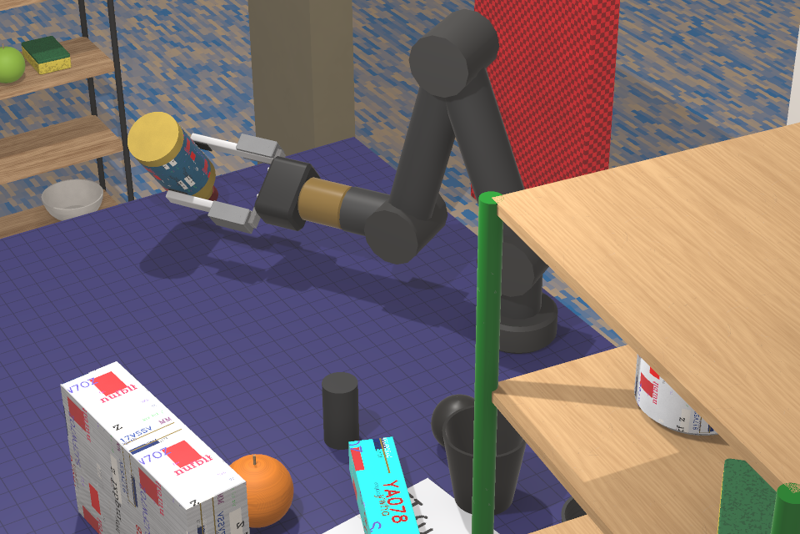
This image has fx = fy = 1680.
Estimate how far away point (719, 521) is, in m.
1.05
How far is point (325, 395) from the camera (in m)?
1.65
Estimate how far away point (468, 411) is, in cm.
160.0
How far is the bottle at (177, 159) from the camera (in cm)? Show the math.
True size ≈ 6.0 cm
Edges: (155, 178), (195, 144)
Size in pixels = √((195 − 155)² + (178 − 144)²) = 52 px
Distance from the camera = focal length × true size / size in pixels = 1680 × 6.0 / 52 = 193.8 cm
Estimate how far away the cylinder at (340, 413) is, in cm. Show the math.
True size ≈ 7.8 cm
Edges: (339, 372), (341, 449)
Size in pixels = √((341 − 339)² + (449 − 372)²) = 77 px
Distance from the camera = focal length × true size / size in pixels = 1680 × 7.8 / 77 = 170.2 cm
